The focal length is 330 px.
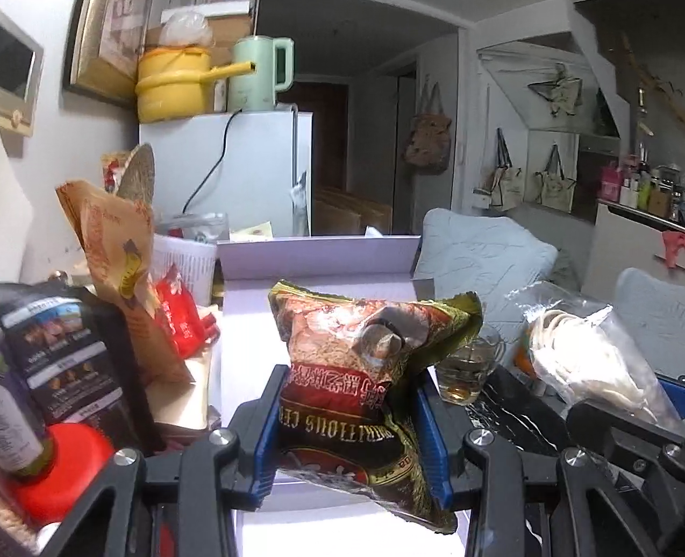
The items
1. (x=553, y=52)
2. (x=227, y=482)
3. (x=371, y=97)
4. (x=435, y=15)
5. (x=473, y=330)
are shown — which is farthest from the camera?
(x=371, y=97)

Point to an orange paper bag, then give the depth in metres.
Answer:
(117,269), 0.237 metres

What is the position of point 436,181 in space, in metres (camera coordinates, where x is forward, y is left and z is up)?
(2.149, -0.644, 0.670)

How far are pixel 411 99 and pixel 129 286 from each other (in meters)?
2.998

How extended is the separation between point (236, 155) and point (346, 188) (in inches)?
121.80

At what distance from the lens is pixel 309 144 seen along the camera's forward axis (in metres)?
0.903

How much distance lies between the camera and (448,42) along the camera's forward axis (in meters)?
1.659

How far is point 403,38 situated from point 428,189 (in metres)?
1.185

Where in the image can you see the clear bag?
[580, 355]

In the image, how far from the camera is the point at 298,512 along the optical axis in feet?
0.888

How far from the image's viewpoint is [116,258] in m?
0.234

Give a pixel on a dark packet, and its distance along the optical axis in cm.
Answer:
[69,355], 20.4 cm

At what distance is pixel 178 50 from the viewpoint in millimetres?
632

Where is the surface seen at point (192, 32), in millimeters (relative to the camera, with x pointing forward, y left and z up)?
(616, 390, 642)

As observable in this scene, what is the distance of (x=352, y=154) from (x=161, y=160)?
3172 millimetres

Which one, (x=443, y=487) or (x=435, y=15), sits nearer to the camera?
(x=443, y=487)

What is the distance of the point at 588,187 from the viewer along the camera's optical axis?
1982 mm

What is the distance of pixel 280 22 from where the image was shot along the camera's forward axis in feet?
5.650

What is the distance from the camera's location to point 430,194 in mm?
2245

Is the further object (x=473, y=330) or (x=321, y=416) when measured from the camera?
(x=473, y=330)

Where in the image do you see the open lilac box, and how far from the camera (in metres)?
(316, 258), 0.361 metres
